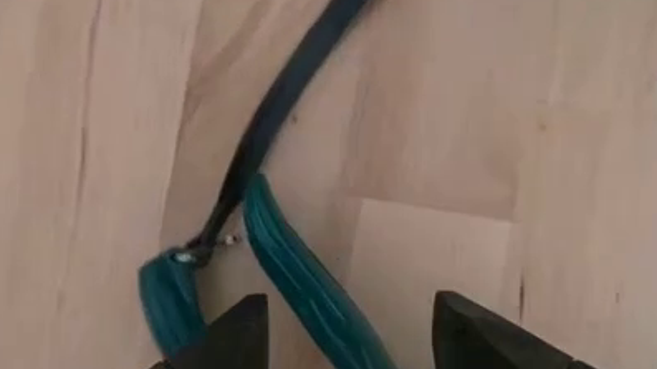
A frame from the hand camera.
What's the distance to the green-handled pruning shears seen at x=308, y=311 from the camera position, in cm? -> ~13.2 cm.
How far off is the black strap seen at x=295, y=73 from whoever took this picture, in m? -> ~0.144 m.
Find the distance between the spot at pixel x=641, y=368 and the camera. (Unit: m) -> ~0.136 m.
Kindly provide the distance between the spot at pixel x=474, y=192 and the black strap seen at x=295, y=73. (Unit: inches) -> ~2.2 in.
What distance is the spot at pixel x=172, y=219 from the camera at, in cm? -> ~14.1 cm.
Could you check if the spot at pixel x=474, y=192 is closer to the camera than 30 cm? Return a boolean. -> True
